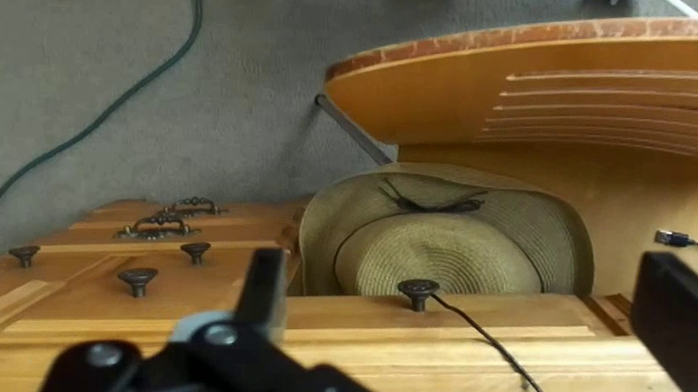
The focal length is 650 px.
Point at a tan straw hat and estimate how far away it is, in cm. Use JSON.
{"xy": [454, 225], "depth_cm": 63.4}
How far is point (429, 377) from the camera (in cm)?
39.4
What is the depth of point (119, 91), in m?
1.13
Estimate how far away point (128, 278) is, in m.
0.50
